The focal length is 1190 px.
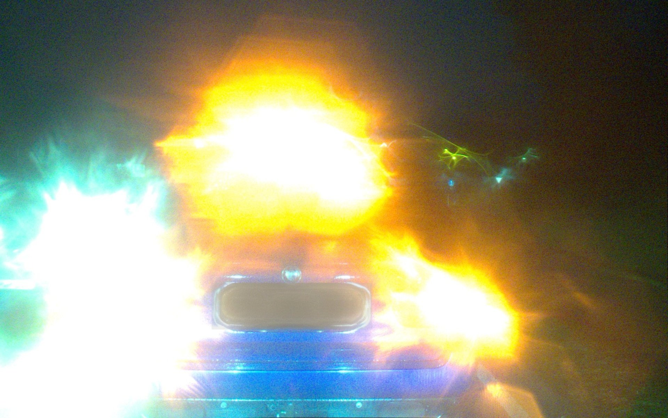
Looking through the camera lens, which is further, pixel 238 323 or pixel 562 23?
pixel 562 23

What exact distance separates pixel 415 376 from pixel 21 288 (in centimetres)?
1056

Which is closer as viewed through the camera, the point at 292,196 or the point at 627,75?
the point at 292,196

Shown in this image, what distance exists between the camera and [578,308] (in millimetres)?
13892

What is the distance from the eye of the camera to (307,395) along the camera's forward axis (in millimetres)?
5203

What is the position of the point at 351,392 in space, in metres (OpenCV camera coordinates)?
(0.09, 0.81, 5.21)

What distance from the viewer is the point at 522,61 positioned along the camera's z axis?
50701 millimetres

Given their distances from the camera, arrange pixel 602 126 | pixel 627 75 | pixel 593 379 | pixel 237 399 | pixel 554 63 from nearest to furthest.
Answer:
pixel 237 399
pixel 593 379
pixel 627 75
pixel 602 126
pixel 554 63

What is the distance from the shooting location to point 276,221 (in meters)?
5.30

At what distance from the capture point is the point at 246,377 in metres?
5.24

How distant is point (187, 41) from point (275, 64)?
40 centimetres

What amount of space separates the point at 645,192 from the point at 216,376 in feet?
94.1

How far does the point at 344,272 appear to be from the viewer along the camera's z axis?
527 centimetres

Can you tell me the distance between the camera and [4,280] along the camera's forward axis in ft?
48.9

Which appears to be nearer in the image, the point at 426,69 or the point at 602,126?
the point at 426,69

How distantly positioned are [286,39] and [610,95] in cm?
3026

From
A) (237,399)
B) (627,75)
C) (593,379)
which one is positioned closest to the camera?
(237,399)

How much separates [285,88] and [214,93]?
1.05 ft

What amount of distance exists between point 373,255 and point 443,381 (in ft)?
2.08

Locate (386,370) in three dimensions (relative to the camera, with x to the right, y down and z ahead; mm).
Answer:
(240, 718, 5202)

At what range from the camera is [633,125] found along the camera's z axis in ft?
106

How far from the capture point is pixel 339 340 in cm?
529

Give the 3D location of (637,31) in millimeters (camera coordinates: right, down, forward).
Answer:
(8134, -4580, 31714)
